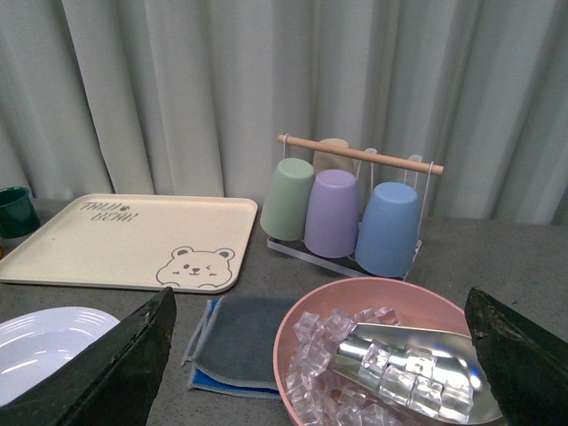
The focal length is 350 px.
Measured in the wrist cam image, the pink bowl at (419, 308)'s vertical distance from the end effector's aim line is twenty centimetres down.
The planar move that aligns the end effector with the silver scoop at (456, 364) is fourteen centimetres right and eighteen centimetres down.
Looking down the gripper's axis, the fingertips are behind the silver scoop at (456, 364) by twelve centimetres.
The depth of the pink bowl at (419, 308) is thirty-seven centimetres.
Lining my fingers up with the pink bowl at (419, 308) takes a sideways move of thirteen centimetres right.
